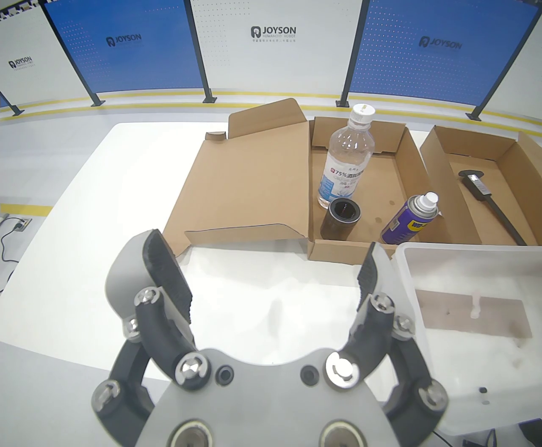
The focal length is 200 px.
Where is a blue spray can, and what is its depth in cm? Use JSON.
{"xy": [418, 210], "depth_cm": 28.0}
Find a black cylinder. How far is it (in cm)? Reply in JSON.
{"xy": [343, 214], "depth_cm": 33.5}
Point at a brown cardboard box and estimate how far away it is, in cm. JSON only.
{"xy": [266, 160], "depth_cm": 41.9}
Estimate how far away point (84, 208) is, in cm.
42.7
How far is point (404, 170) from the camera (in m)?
0.429
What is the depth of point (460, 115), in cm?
196.5
